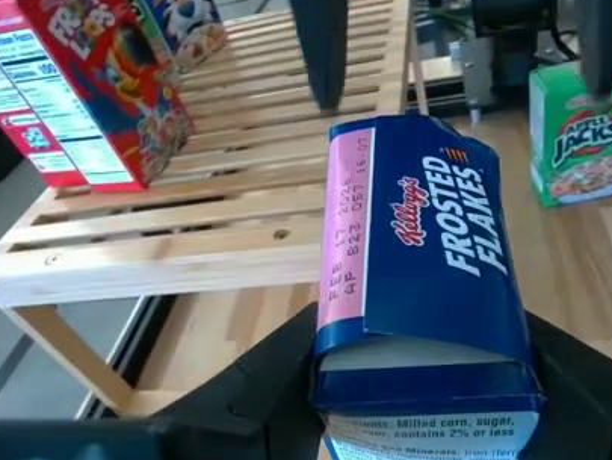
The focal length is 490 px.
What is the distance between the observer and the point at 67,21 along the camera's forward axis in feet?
0.919

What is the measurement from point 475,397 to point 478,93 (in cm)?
57.8

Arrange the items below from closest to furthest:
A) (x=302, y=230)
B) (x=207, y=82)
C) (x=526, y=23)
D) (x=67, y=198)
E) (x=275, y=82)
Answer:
(x=302, y=230) → (x=67, y=198) → (x=275, y=82) → (x=207, y=82) → (x=526, y=23)

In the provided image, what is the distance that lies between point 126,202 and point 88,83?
7.2 cm

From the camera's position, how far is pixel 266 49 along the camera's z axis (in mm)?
467

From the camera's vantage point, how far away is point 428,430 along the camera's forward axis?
0.080 metres

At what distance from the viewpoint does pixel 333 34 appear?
11.7cm

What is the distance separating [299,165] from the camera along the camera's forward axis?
29.9cm

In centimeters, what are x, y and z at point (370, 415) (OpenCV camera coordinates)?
(1.1, 3.0, 7.9)

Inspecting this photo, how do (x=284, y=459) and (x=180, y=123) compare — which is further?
(x=180, y=123)

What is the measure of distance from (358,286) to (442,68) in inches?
26.83

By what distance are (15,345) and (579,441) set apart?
2.227m

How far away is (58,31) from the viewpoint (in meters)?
0.276

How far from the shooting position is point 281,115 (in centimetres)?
35.5

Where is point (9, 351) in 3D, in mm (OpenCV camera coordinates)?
(-1077, 449, 1936)

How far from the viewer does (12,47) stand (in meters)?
0.277

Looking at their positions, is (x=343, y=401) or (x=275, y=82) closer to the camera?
(x=343, y=401)

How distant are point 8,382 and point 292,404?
208.4 cm

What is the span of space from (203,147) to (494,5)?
363mm

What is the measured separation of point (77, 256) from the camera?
295 millimetres

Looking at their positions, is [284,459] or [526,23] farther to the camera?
[526,23]

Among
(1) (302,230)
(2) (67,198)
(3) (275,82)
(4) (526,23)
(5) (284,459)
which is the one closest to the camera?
(5) (284,459)

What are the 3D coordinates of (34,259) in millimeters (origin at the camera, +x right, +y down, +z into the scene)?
(-156, 17, 306)
